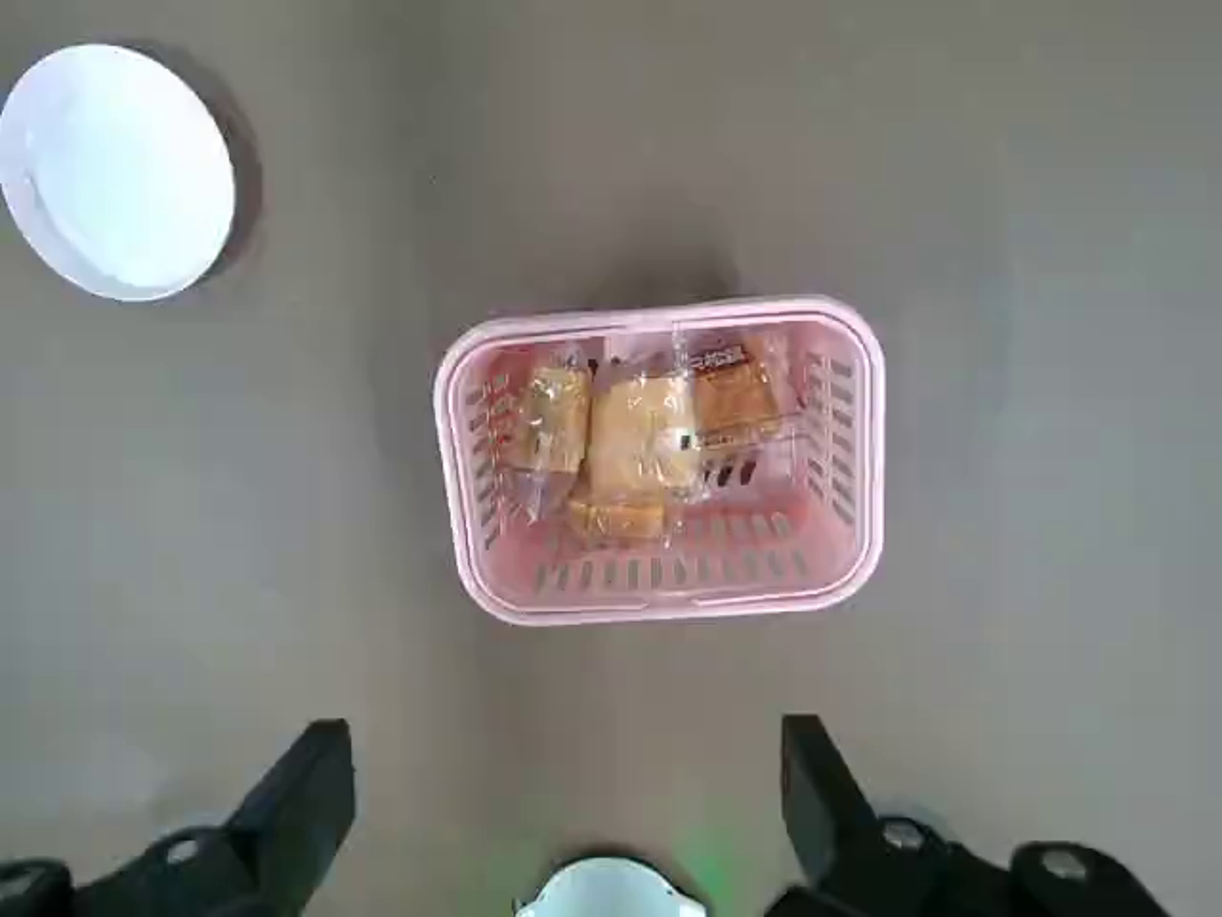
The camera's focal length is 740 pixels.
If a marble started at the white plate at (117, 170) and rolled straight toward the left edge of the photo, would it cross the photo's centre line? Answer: No.
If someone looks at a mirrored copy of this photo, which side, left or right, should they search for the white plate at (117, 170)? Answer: Right.
